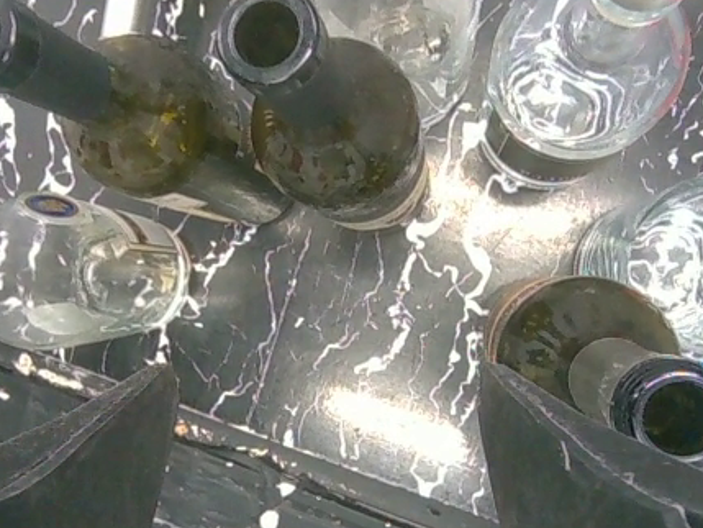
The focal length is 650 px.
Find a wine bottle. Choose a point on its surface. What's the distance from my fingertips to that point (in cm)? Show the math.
Where the fingertips would meet: at (325, 382), depth ~ 14.9 cm
Wine bottle: at (53, 269), depth ~ 32.5 cm
Ahead = object depth - fingertip depth = 32.5 - 14.9 = 17.6 cm
Right of the fingertips ~ -14.0 cm
Down from the fingertips ~ -3.3 cm
Straight-line distance = sqrt(ahead**2 + right**2 + down**2) = sqrt(17.6**2 + (-14.0)**2 + (-3.3)**2) = 22.7 cm
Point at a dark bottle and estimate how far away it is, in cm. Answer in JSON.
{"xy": [140, 105], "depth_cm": 26.1}
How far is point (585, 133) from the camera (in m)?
0.309
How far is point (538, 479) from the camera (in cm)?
10.7
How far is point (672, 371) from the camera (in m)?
0.161
